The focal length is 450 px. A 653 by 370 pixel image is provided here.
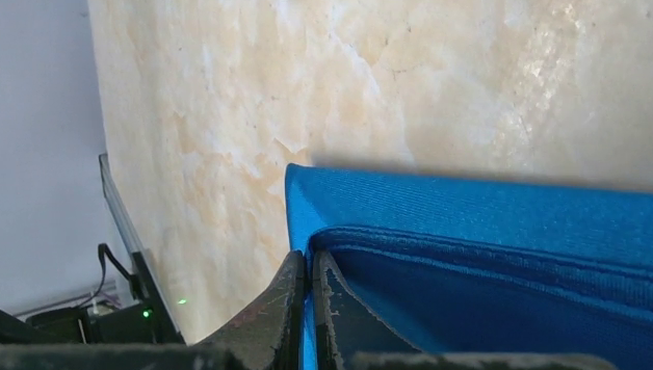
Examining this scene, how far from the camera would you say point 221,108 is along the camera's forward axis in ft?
0.79

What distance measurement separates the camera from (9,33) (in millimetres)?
537

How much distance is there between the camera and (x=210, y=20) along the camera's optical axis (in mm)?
229

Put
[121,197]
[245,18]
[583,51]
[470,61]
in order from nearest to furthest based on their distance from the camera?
[583,51], [470,61], [245,18], [121,197]

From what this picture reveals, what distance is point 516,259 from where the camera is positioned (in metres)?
0.10

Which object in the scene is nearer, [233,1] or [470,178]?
[470,178]

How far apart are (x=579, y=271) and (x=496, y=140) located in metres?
0.03

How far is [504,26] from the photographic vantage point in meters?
0.10

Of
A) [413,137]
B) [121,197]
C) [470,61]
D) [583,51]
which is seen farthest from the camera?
[121,197]

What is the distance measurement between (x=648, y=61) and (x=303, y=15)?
0.366ft

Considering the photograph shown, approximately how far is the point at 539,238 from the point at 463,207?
0.064ft

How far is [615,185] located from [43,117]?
698 mm

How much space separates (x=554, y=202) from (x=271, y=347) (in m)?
0.06

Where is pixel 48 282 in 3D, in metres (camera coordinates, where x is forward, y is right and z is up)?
(0.771, -0.486, -0.170)

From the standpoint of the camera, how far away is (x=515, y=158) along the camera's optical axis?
10.1cm

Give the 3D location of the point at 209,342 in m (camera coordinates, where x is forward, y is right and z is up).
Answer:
(0.075, -0.020, -0.027)

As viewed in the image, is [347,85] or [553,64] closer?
[553,64]

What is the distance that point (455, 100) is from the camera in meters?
0.11

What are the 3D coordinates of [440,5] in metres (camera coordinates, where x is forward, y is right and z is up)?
(0.109, 0.027, 0.043)

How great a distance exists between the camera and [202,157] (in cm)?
28.5

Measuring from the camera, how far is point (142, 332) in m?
0.48

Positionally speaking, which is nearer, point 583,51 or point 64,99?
point 583,51

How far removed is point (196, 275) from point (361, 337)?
0.31 meters
